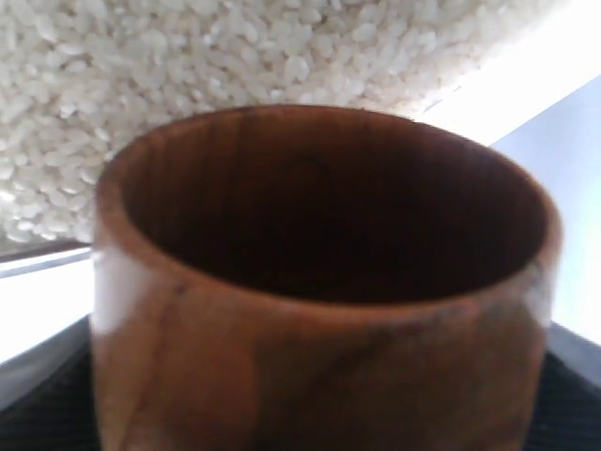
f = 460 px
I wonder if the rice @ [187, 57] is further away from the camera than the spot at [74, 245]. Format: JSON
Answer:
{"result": false}
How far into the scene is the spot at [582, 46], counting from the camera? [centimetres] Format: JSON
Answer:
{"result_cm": 23.5}
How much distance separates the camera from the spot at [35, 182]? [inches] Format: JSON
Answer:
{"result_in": 3.6}
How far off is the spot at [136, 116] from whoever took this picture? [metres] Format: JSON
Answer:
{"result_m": 0.089}
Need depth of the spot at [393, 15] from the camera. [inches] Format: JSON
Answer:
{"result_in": 3.7}
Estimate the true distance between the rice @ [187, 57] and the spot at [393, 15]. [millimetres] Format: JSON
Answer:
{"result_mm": 42}
